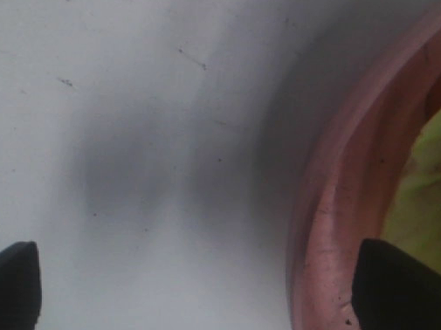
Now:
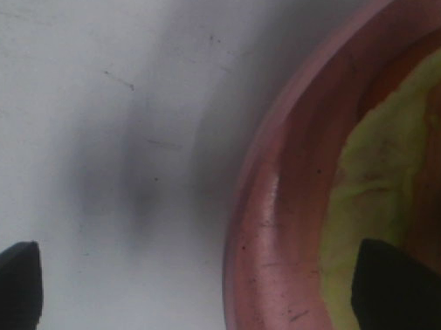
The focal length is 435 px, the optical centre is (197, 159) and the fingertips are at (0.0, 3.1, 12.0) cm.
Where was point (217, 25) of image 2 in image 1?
[293, 8]
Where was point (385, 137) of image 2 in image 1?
out of view
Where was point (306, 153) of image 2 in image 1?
[374, 141]
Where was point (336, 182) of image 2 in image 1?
[406, 172]
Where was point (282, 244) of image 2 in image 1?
[338, 231]
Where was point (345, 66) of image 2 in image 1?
[420, 57]
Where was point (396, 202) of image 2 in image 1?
out of view
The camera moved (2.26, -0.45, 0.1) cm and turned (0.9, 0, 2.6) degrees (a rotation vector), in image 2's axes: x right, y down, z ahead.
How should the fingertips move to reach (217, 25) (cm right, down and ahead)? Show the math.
Match in image 1: (293, 8)
Lens distortion: small
Corrected for the turn = (293, 8) rotated by (-0.9, 0, -2.6) degrees = (286, 11)
Shift in x = 286 - 217 = 69 px
Pixels from centre = 286 - 197 = 89 px
Depth = (focal length * move right - pixels from centre * move ahead) / shift = (435 * 2.26 - 89 * 0.1) / 69 = (983.1 - 8.9) / 69 = 974.2 / 69 = 14.1 cm
Right of the camera = (x - centre x) * depth / focal length = (217 - 197) * 14.1 / 435 = 0.6 cm
Down from the camera = (y - centre y) * depth / focal length = (25 - 159) * 14.1 / 435 = -4.3 cm
From the fingertips = (right, down, depth) - fingertips = (0.6, -4.3, 14.1) - (0.0, 3.1, 12.0) = (0.6, -7.4, 2.1) cm
Between the fingers? no
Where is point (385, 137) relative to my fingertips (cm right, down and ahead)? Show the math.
Match in image 1: out of view, so can't triangulate
Estimated depth ≈ 13.2 cm
Right of the camera = (x - centre x) * depth / focal length = (385 - 197) * 13.2 / 435 = 5.7 cm
Down from the camera = (y - centre y) * depth / focal length = (137 - 159) * 13.2 / 435 = -0.7 cm
From the fingertips = (right, down, depth) - fingertips = (5.7, -0.7, 13.2) - (0.0, 3.1, 12.0) = (5.7, -3.8, 1.2) cm
Between the fingers? no
